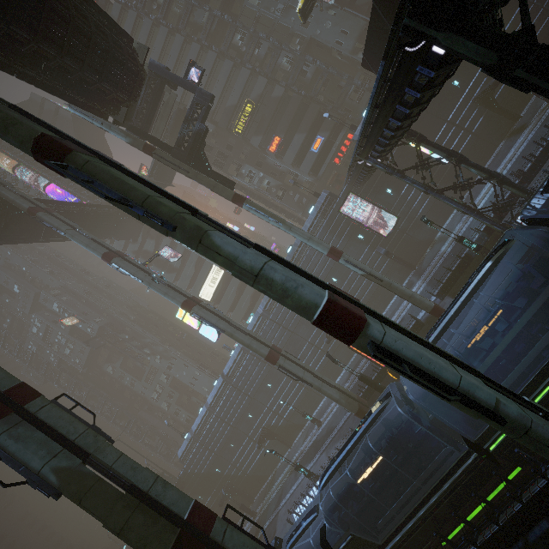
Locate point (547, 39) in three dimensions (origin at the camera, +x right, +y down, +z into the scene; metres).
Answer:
(26.78, -23.00, 26.91)

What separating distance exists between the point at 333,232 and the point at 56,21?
92.0 feet

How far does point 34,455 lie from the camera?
32.6 ft

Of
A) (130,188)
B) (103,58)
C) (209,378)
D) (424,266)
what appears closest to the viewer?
(130,188)

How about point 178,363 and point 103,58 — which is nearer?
point 103,58

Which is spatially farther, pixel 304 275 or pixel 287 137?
pixel 287 137

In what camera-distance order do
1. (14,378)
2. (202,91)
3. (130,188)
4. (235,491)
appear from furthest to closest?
(235,491) → (202,91) → (14,378) → (130,188)

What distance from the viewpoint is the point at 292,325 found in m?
36.8

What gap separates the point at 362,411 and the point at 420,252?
63.8 feet

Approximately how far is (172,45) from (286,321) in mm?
46206

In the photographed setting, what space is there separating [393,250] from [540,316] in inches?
879

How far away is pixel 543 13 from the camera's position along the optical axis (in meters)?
26.5

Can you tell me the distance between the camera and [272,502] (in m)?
34.5

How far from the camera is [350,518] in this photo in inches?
557

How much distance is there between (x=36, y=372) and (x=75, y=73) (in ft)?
237

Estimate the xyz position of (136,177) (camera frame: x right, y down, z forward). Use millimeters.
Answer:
(-4122, -2889, 8219)

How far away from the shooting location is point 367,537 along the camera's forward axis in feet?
40.7

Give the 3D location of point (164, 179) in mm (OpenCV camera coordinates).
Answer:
(-17957, -15442, 44719)

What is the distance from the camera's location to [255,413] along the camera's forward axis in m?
40.4

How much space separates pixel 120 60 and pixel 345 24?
38609 millimetres

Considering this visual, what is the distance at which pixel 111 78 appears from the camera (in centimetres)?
1767

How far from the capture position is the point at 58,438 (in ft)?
35.1

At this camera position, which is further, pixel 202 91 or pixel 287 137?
pixel 287 137
